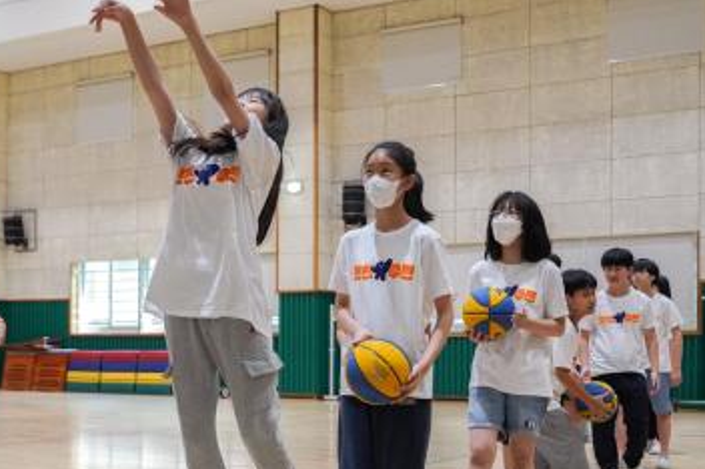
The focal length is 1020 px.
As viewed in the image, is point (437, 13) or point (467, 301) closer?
point (467, 301)

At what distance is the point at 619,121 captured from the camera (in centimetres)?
1505

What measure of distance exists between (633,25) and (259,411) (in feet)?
43.1

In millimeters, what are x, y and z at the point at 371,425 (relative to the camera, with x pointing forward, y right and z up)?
(3378, 63, -633)

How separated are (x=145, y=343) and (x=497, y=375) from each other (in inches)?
591

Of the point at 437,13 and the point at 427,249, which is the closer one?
the point at 427,249

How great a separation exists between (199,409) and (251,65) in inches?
588

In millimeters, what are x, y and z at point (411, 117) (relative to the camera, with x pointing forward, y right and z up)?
(16453, 916, 1839)

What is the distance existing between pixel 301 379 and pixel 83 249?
5.48m

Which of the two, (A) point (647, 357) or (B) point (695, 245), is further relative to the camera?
(B) point (695, 245)

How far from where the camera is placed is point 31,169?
19893mm

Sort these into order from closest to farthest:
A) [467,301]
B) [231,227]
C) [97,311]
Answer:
[231,227] → [467,301] → [97,311]

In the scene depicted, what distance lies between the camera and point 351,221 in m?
15.8

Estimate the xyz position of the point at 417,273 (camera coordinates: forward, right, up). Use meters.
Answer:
(3.48, 0.22, -0.13)

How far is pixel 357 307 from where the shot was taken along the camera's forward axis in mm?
3527

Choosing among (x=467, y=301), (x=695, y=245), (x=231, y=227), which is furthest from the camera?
(x=695, y=245)

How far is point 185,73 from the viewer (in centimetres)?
1819

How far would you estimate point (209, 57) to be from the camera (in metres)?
3.05

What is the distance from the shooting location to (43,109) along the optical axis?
1982cm

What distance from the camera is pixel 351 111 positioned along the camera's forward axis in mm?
16900

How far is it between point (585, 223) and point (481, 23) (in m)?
3.48

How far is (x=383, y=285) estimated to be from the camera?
348 cm

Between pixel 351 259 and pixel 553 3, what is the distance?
12798mm
